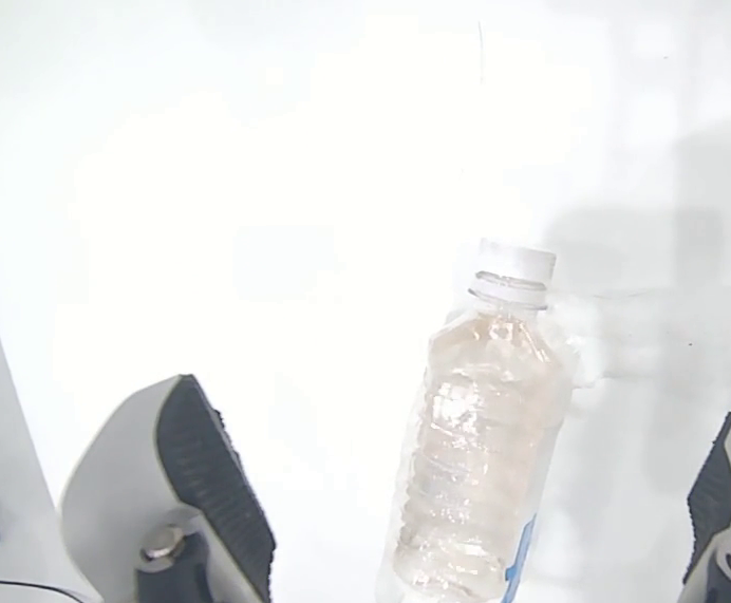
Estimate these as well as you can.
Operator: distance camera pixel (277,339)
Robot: 0.270 m.
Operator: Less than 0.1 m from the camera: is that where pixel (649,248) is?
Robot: No.
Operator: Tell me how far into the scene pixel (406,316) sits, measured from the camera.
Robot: 0.245 m.
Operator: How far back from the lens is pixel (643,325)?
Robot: 0.208 m.
